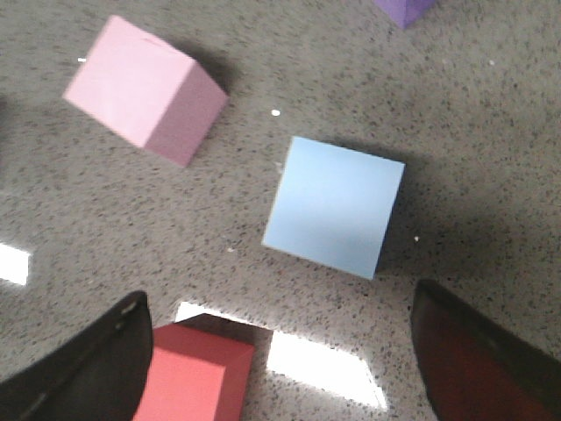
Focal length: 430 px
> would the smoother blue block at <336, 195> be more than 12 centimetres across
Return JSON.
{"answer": false}
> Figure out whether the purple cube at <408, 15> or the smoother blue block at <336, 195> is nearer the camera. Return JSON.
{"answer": "smoother blue block"}
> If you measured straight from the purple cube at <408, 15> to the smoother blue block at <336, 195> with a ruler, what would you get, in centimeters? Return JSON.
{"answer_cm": 13.3}
